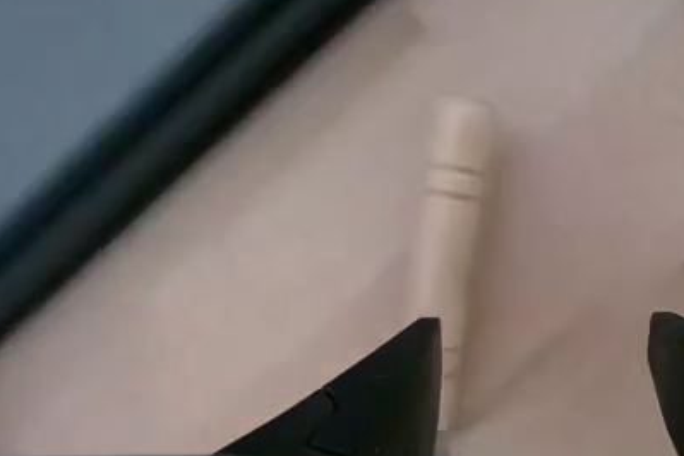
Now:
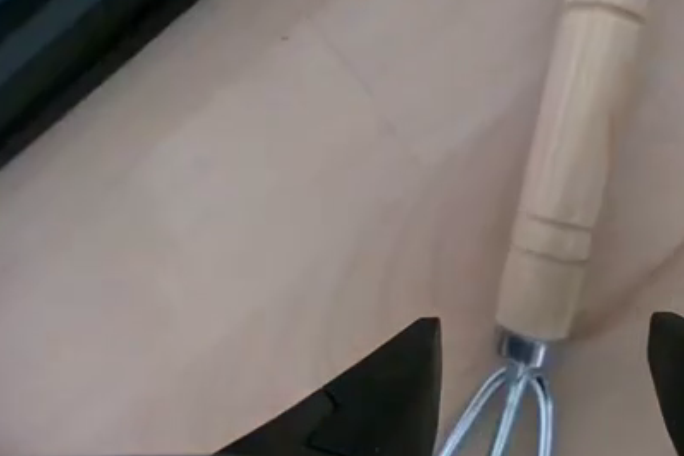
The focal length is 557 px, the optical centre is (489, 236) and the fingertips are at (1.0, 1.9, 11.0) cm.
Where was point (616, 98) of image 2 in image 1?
[463, 255]
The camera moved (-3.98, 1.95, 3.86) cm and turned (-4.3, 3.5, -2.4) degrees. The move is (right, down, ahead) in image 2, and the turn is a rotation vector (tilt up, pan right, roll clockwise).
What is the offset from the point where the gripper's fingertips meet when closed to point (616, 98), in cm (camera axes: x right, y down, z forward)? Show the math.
Same point in image 1: (463, 255)
Lens distortion: small
Without the rotation = (463, 255) rotated by (4.3, -3.5, 2.4) degrees = (429, 211)
Shift in x = 429 − 616 = -187 px
Pixels from centre = 429 − 489 = -60 px
Depth = (focal length × move right − pixels from centre × move ahead) / shift = (557 × (-3.98) − (-60) × 3.86) / (-187) = (-2216.86 − (-231.6)) / (-187) = -1985.26 / (-187) = 10.6 cm
Right of the camera = (x − centre x) × depth / focal length = (616 − 489) × 10.6 / 557 = 2.4 cm
Down from the camera = (y − centre y) × depth / focal length = (98 − 236) × 10.6 / 557 = -2.6 cm
Offset = (right, down, depth) − fingertips = (2.4, -2.6, 10.6) − (1.0, 1.9, 11.0) = (1.4, -4.5, -0.4) cm
Between the fingers? no
